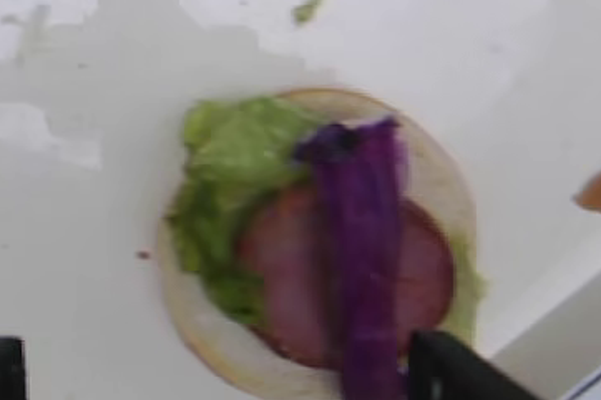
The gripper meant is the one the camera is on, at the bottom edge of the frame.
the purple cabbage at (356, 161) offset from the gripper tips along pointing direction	0.08 metres
